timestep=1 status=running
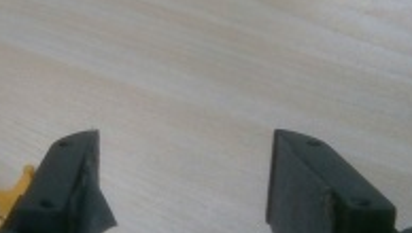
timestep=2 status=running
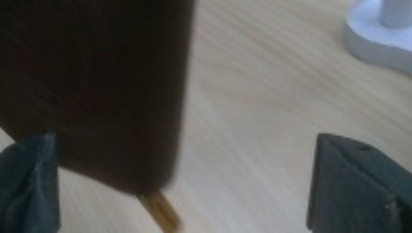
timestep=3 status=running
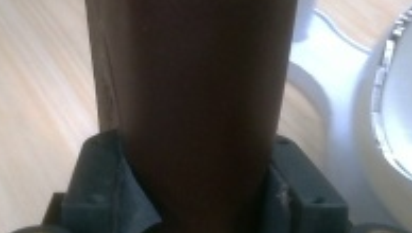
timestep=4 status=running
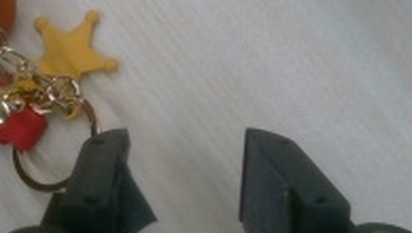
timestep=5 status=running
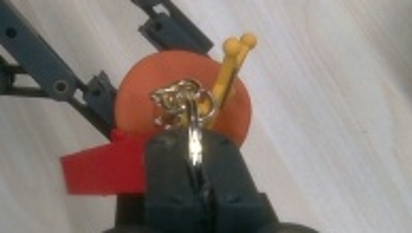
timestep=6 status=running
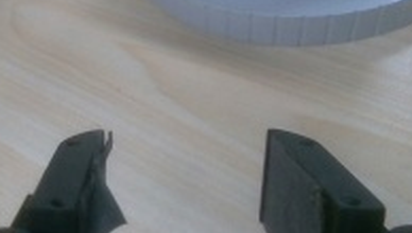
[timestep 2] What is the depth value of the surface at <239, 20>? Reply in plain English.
Depth: 334 mm.
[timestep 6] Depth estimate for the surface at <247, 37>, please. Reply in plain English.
200 mm, roughly.
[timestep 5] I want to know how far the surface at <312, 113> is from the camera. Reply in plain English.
About 260 mm from the camera.
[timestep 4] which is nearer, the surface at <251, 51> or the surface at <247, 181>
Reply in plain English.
The nearer one is the surface at <247, 181>.
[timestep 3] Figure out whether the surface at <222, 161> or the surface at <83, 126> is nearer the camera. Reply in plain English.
The surface at <222, 161> is nearer.
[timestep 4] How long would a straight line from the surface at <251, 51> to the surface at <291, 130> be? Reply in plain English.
I get 26 mm.
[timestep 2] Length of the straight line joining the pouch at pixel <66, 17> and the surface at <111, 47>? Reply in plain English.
About 15 mm.
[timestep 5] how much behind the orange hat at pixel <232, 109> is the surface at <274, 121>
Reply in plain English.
My estimate is 118 mm.
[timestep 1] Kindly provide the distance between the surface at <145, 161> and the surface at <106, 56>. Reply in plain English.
Best guess: 55 mm.
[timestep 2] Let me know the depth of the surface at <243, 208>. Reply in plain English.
Approximately 229 mm.
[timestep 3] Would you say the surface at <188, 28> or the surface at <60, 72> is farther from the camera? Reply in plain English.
It's the surface at <60, 72>.
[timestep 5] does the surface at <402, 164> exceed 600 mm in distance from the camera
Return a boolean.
false
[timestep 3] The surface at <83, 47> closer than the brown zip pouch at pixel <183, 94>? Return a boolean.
false
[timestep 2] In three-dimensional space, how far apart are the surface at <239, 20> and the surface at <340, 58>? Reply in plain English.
Looks like 78 mm.
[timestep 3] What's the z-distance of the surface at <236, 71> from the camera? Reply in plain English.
Looks like 73 mm.
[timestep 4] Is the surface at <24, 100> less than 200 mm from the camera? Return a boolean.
true
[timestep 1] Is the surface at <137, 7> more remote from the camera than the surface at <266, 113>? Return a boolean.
true
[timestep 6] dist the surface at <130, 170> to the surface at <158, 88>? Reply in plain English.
I get 41 mm.
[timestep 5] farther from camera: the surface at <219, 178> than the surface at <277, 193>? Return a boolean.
false
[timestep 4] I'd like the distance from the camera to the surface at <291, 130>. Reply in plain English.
Approximately 137 mm.
